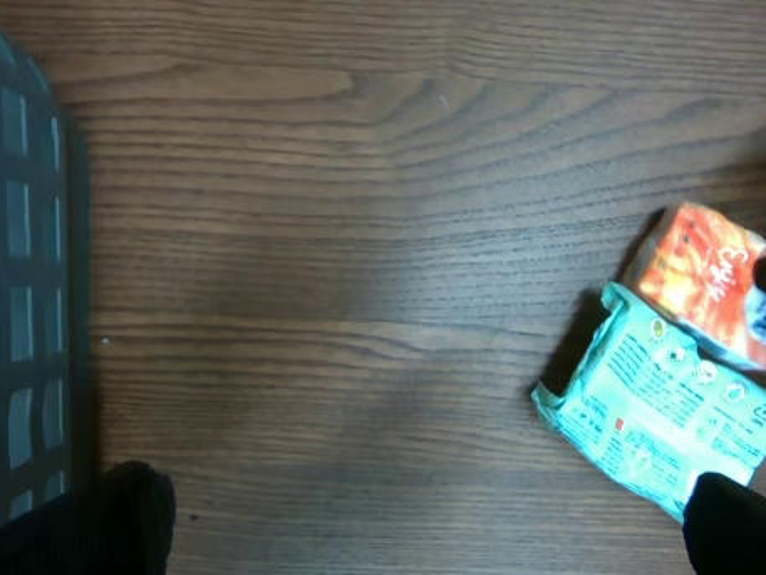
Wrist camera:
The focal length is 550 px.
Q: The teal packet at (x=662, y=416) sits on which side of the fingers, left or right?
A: right
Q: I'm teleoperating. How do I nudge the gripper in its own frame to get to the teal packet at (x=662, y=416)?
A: 0.111 meters to the right, 0.084 meters down and 0.132 meters forward
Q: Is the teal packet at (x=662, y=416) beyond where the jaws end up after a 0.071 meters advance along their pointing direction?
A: yes
